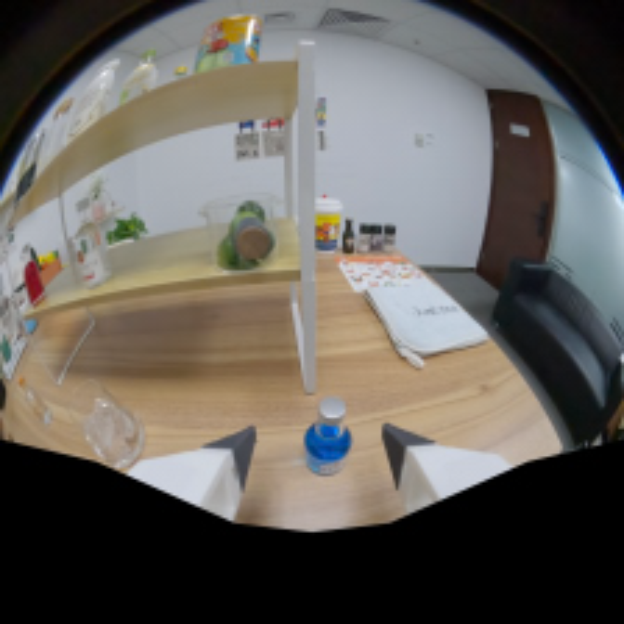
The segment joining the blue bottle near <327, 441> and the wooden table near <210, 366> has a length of 21cm.
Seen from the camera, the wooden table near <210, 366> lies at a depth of 31cm.
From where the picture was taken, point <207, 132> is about 137cm away.
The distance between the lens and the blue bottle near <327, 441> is 17cm.
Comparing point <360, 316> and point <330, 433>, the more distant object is point <360, 316>.
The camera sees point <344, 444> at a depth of 17cm.
